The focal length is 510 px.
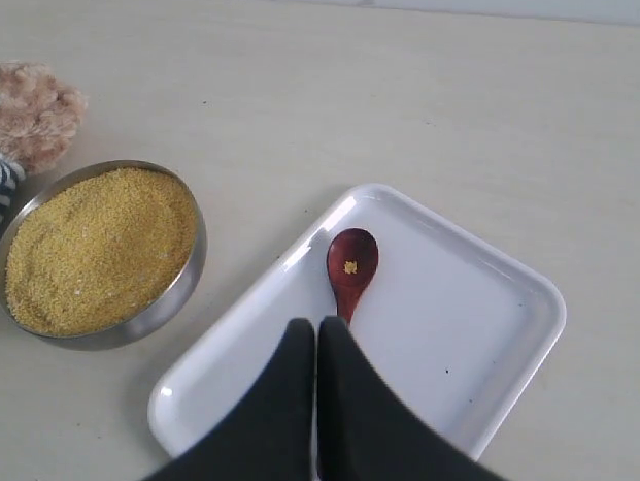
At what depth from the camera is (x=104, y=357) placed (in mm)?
403

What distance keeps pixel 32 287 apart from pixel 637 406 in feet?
1.379

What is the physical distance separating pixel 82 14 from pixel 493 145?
58.0 cm

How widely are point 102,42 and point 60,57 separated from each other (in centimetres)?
5.5

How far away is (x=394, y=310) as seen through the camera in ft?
1.295

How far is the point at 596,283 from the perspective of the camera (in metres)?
0.390

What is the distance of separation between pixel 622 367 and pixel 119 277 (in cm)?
35.9

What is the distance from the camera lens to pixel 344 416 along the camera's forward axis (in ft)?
0.260

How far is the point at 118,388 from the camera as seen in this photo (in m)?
0.388

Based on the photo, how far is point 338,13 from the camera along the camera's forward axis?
2.045ft

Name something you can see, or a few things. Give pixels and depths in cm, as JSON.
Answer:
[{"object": "millet bowl", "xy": [181, 292], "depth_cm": 36.0}, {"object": "spoon", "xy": [349, 268], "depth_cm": 41.1}, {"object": "tray", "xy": [476, 333], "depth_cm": 37.7}]

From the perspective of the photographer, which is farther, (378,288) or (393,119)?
(393,119)

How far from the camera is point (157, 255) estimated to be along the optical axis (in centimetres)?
37.5

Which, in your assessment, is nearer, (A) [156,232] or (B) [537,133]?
(A) [156,232]

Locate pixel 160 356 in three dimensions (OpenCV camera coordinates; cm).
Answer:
(-12.3, 8.9, 39.7)

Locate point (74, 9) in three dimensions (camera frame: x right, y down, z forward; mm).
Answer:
(-343, -323, 705)

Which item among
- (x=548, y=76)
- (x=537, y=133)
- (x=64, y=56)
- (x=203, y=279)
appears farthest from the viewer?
(x=64, y=56)

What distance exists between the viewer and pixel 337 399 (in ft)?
0.283
